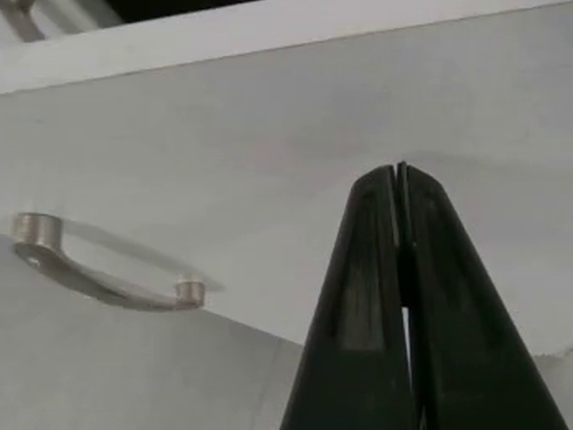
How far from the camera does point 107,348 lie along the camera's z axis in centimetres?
103.9

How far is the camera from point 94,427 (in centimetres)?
99.8

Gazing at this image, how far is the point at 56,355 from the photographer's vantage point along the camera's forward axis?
3.525ft

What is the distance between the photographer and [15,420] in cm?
106.3

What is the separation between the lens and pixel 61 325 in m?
1.09

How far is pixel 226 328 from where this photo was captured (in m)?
0.96
